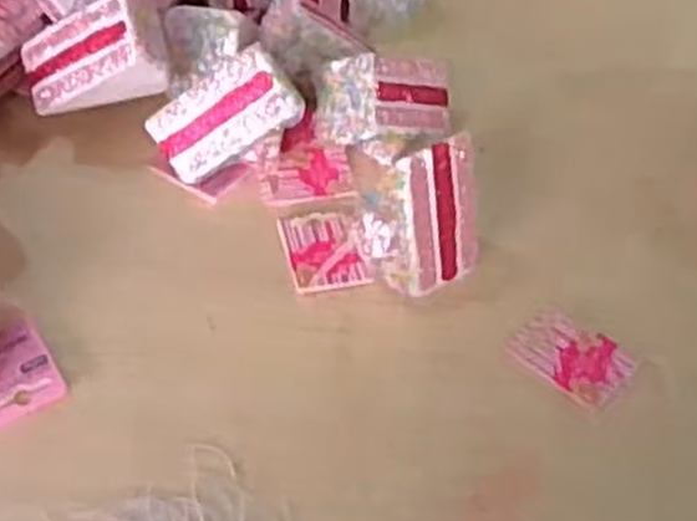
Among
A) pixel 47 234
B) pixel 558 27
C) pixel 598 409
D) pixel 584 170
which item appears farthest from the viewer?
pixel 558 27

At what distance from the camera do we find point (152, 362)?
518mm

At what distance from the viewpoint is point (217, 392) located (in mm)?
506

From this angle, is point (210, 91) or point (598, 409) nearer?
point (598, 409)

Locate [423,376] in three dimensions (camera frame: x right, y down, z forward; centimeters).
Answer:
(4.0, 6.1, 51.8)

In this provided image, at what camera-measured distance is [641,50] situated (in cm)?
72.3

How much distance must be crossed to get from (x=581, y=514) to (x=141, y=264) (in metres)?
0.28

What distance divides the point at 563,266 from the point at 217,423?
0.22 meters

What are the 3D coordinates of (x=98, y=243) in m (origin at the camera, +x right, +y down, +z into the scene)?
(-0.150, -0.010, 0.576)

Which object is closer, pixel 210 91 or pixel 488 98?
pixel 210 91

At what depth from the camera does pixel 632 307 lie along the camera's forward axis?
554mm

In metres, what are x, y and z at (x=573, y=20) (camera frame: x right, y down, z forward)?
(0.173, -0.185, 0.751)

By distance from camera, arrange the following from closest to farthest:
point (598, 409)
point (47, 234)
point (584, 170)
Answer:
point (598, 409)
point (47, 234)
point (584, 170)

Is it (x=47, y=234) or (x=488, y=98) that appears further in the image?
(x=488, y=98)

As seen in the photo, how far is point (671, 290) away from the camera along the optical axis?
56.4 cm

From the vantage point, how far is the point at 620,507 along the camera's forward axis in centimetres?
47.2

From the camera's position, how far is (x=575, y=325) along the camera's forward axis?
1.776ft

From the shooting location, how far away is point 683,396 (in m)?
0.51

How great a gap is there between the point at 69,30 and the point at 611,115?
1.215ft

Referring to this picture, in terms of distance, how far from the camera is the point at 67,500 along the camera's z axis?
1.506 ft

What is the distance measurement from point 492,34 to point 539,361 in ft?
1.01

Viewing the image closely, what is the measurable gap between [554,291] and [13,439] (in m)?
0.31

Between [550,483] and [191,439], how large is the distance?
179 mm
